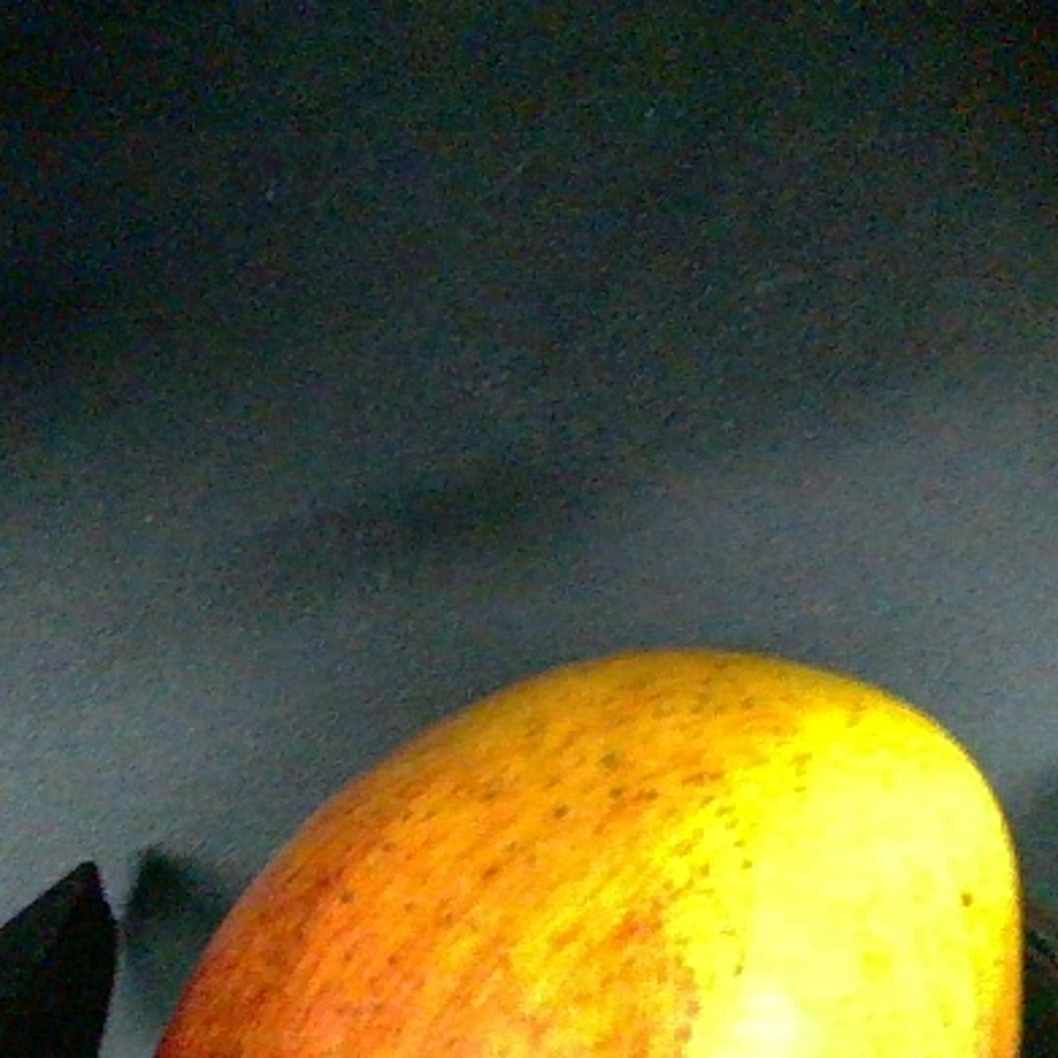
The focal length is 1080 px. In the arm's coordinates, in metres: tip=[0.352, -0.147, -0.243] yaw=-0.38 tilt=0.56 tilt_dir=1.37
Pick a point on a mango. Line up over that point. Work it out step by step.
Mango: at (604, 991)
Spot straight below the gripper: (502, 893)
Error right in the image: about 0.007 m
Error up in the image: about 0.002 m
Image right, in the arm's axes = (cos(yaw), sin(yaw)) = (cos(-0.38), sin(-0.38)) = (0.929, -0.371)
Image up, in the arm's axes = (-sin(yaw), cos(yaw)) = (0.371, 0.929)
Move = error right * image right + error up * image up = 0.007 * (0.929, -0.371) + 0.002 * (0.371, 0.929) = (0.007, -0.001) m
Target = tip + move = (0.352, -0.147) + (0.007, -0.001) = (0.359, -0.148) m
Length of the move = sqrt(0.007^2 + (-0.001)^2) = 0.007 m
Lined up already (within 0.02 m)? 0.007 < 0.02, so yes
